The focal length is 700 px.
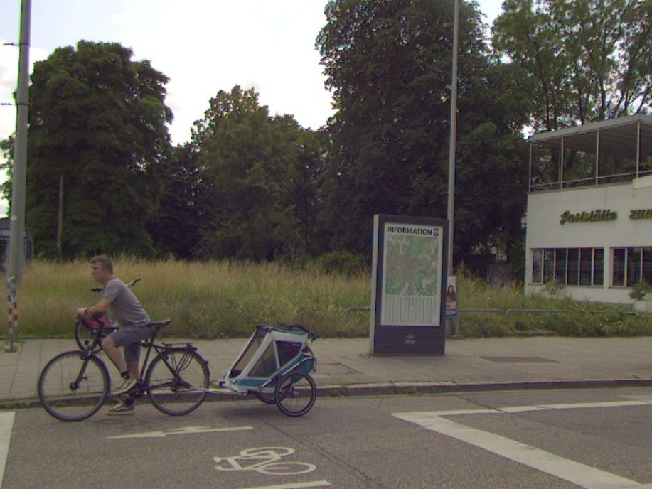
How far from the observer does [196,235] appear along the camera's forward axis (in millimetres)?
65434

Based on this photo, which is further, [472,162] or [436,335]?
[472,162]

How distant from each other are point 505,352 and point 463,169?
71.3ft

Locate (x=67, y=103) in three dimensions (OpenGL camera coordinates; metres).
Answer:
(-19.97, 10.45, -53.60)

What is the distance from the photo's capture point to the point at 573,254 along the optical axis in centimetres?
2952

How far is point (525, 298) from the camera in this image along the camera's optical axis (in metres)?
18.3

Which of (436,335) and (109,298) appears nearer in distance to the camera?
(109,298)

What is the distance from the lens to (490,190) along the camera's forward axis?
33.0 m

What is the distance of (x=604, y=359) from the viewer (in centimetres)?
1194

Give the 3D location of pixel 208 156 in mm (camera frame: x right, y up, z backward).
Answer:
(-9574, 6886, -56902)

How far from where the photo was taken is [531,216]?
31.7m

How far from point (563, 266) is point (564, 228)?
155 centimetres

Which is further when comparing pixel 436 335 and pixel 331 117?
pixel 331 117

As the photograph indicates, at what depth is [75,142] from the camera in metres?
59.0

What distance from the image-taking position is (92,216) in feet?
185

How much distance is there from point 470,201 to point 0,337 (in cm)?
2517

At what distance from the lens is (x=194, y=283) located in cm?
1586

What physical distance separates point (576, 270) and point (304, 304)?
73.8ft

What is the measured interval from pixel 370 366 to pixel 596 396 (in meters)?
3.02

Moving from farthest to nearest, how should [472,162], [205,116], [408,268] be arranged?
[205,116] → [472,162] → [408,268]

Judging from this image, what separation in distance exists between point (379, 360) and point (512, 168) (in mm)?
26200

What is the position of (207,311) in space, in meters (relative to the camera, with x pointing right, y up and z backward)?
(-2.40, -1.30, -14.01)

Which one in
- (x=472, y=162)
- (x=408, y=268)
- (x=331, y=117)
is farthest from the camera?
(x=331, y=117)
